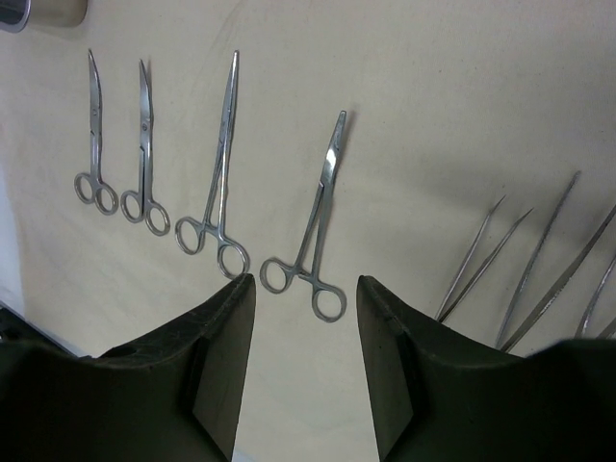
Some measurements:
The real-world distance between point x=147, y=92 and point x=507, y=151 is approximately 0.24 m.
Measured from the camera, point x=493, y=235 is 0.19 m away.
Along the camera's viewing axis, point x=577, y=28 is 0.15 m out.
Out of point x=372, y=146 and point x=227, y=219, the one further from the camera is point x=227, y=219.
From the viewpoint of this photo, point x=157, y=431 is 0.06 m away.
